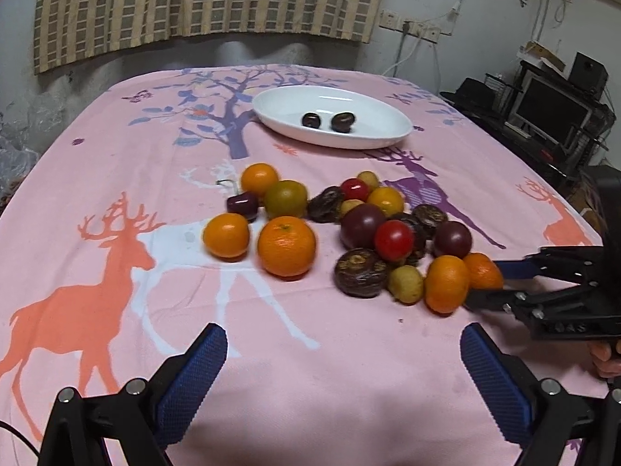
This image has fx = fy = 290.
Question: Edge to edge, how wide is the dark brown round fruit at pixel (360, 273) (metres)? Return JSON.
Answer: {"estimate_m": 0.039}

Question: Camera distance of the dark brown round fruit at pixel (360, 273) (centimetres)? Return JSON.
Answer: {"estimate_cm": 20.1}

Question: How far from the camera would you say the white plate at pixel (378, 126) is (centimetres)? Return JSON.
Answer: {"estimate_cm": 45.9}

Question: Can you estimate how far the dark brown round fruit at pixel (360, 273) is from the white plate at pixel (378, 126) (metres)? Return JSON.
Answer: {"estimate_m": 0.345}

